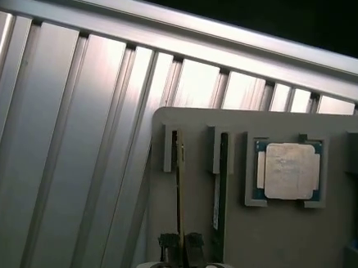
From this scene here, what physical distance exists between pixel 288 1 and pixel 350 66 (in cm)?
97.8

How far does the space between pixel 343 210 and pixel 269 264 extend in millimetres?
76

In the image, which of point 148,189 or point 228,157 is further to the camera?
point 148,189

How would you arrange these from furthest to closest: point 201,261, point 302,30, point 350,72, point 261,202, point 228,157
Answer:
point 302,30, point 350,72, point 261,202, point 228,157, point 201,261

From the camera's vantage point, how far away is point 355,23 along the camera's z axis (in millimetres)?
1165

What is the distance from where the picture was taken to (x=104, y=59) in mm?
262

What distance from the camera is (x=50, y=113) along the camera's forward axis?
257 mm

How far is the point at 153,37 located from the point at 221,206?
14.6cm

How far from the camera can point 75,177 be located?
258 mm

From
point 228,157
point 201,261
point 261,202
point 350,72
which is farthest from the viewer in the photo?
point 350,72

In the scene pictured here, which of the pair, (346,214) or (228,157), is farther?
(346,214)

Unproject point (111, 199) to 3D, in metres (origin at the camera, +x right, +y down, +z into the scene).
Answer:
(-0.055, 0.054, 0.260)

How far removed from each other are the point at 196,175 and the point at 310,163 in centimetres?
8.8

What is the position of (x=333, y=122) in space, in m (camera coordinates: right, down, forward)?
(0.127, -0.010, 0.273)

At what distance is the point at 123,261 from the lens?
26.0 cm

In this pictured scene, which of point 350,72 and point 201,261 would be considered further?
point 350,72

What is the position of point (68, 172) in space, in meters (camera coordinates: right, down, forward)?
(-0.090, 0.032, 0.257)

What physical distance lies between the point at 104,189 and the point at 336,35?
1151 millimetres

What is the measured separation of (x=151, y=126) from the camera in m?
0.264

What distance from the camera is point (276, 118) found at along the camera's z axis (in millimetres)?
268

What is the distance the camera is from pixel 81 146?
0.259 metres

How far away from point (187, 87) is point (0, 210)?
18.3cm

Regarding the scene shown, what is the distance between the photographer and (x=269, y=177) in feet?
0.828
